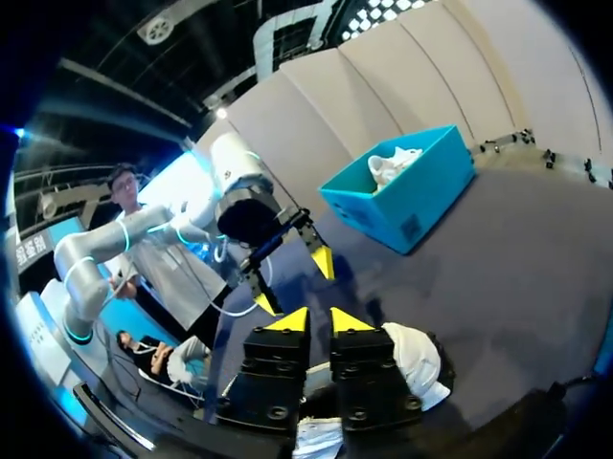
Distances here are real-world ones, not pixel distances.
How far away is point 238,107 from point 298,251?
1616mm

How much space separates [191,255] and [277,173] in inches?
45.13

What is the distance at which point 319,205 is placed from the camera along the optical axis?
6.267 feet

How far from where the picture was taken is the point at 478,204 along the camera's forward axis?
31.9 cm

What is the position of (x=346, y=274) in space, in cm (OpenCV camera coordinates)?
(5.9, 9.1, 45.2)

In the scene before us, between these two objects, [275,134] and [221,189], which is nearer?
[221,189]

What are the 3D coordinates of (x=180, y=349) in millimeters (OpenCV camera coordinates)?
(-1369, 1123, 1386)

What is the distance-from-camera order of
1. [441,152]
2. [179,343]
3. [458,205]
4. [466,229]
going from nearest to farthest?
[466,229], [441,152], [458,205], [179,343]

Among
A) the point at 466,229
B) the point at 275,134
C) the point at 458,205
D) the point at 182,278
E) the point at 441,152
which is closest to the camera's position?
the point at 466,229

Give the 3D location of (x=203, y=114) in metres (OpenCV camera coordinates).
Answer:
(-3.174, -3.296, 4.085)

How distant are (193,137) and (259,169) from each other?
5.69 m

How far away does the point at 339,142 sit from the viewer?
1.66m

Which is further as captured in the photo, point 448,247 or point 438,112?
point 438,112

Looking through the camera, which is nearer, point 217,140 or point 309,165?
point 217,140

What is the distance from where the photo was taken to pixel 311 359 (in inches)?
12.31

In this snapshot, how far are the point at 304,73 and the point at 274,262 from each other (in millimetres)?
1705

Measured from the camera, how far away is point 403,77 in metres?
1.50

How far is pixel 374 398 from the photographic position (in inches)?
2.01

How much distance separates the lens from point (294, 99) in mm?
1493

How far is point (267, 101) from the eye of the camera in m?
1.49

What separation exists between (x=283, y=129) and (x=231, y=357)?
1730 millimetres

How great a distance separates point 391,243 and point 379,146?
434mm

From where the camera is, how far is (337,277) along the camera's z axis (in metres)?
0.47
